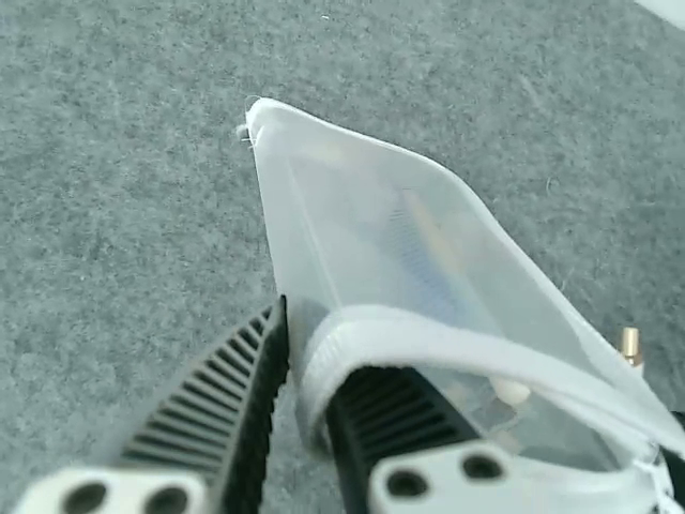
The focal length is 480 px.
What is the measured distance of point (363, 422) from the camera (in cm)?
9.0

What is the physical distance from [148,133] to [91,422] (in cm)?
16.8

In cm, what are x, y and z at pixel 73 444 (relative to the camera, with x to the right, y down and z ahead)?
(-13.6, 9.4, 24.5)

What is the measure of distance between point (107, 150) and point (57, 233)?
5.7cm

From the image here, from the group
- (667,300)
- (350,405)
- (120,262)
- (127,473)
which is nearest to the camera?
(127,473)

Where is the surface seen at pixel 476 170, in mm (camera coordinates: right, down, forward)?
(92, -61, 336)

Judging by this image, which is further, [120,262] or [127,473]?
[120,262]

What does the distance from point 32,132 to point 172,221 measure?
96 millimetres

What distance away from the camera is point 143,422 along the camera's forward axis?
8.5cm

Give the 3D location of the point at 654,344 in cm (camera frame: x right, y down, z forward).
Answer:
(20.9, 5.7, 32.6)

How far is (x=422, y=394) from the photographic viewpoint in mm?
93

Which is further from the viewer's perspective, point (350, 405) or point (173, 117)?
point (173, 117)

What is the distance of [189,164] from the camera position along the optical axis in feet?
0.973

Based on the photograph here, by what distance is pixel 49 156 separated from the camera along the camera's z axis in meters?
0.281

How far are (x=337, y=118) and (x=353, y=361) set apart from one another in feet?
0.832

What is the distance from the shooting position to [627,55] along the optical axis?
1.294 ft

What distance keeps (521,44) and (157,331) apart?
1.094ft

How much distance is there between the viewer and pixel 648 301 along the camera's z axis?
1.098 ft

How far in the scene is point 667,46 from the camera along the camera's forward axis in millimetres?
407

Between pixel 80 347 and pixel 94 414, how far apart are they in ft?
0.118

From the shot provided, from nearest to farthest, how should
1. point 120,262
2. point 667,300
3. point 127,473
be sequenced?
1. point 127,473
2. point 120,262
3. point 667,300

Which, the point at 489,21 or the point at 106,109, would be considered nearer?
the point at 106,109

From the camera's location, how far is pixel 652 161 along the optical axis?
370mm
